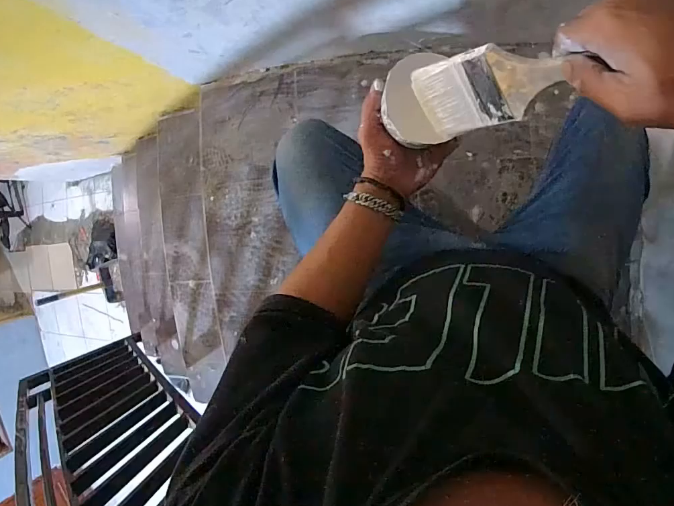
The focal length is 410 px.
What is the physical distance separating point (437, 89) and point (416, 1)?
416 millimetres

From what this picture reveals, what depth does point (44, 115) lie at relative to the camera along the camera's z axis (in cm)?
96.0

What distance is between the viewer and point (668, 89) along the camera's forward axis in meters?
0.136

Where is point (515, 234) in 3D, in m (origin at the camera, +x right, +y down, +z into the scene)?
(0.244, -0.023, 0.528)

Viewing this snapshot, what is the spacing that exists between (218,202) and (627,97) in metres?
0.893

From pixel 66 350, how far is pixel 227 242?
89.68 inches

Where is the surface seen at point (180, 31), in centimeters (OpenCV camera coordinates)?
(-29.8, -38.7, 62.9)

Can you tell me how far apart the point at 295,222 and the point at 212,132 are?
0.449m

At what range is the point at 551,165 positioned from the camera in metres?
0.507

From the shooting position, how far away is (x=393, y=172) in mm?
435

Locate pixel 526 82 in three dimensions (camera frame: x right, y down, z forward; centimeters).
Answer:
(12.5, -11.5, 23.8)

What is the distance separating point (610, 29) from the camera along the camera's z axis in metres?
0.147

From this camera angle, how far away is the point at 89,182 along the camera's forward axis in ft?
7.604

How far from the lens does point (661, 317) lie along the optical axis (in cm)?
64.6

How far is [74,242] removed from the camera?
240.2 cm

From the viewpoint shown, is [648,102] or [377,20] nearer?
[648,102]

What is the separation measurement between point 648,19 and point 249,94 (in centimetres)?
88.3

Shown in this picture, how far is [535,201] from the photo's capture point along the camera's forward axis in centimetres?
51.2

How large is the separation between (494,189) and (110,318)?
2.434 metres
